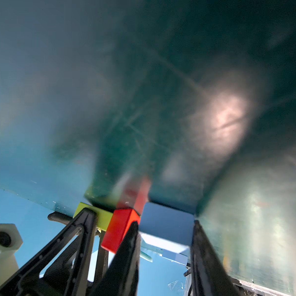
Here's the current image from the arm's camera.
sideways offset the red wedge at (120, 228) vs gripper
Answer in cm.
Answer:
left: 3.4
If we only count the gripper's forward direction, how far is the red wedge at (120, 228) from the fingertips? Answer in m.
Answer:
0.027
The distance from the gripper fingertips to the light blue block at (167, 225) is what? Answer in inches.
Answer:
0.6
